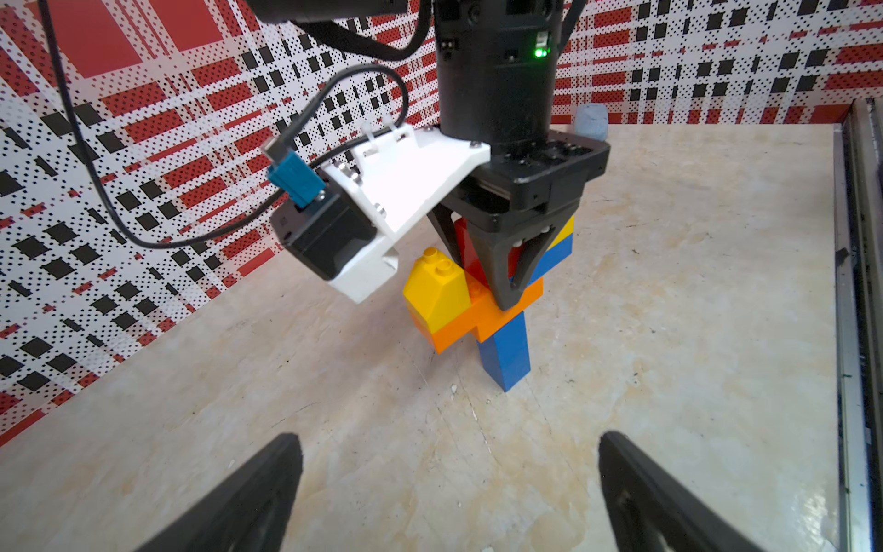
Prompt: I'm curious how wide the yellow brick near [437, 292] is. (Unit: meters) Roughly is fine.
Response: 0.04 meters

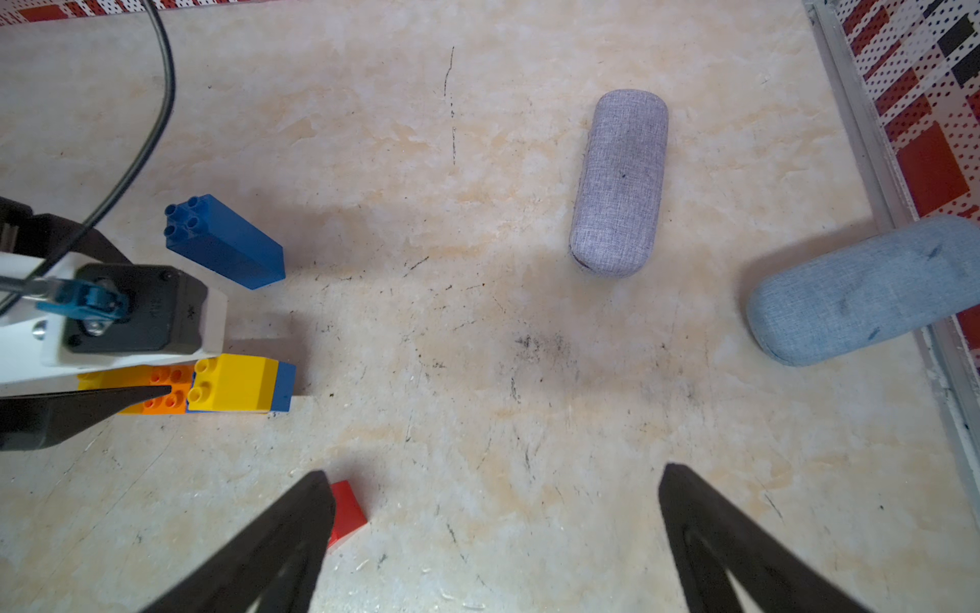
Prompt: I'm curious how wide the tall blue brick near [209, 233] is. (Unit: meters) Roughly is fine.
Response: 0.04 meters

